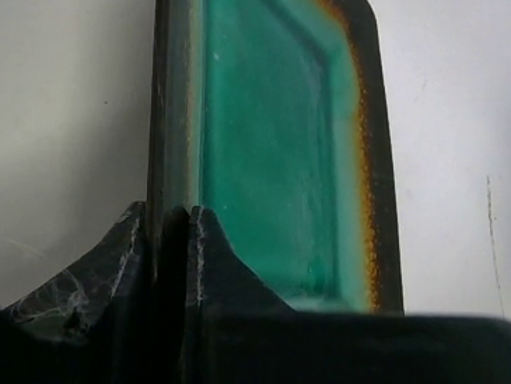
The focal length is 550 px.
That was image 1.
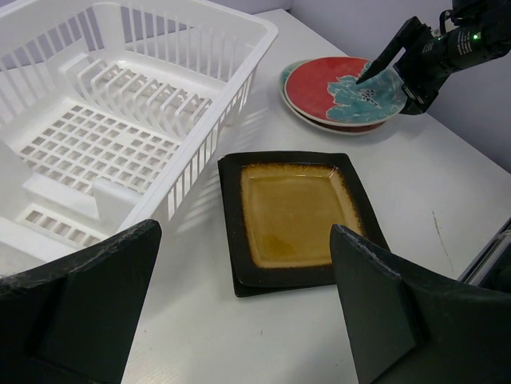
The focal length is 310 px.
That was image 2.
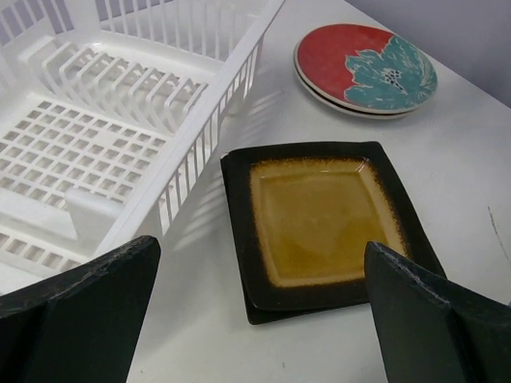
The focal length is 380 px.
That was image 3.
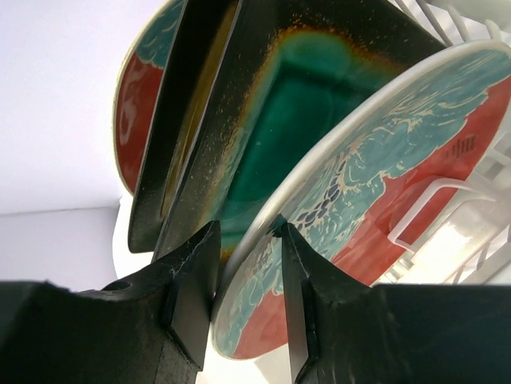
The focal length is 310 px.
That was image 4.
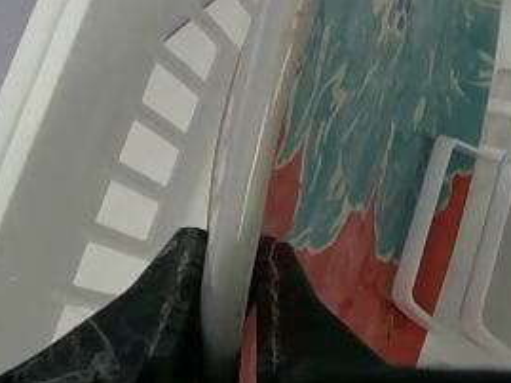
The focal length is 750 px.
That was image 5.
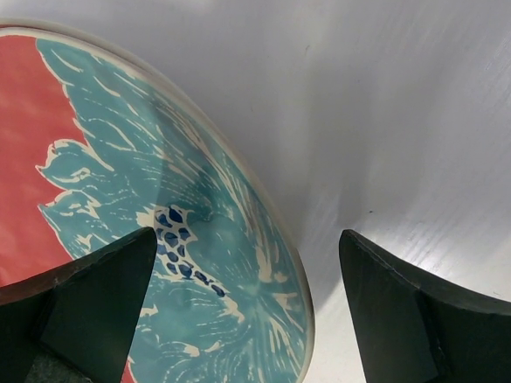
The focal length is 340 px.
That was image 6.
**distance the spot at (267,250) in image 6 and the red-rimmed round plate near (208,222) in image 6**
About 28mm

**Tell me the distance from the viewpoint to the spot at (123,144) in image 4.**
About 188mm

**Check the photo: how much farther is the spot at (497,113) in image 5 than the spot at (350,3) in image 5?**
About 137mm

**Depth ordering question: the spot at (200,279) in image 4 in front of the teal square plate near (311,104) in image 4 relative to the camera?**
Yes

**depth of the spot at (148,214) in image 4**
About 197mm

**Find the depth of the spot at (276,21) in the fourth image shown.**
About 126mm

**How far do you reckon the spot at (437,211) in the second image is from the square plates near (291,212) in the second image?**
About 244mm

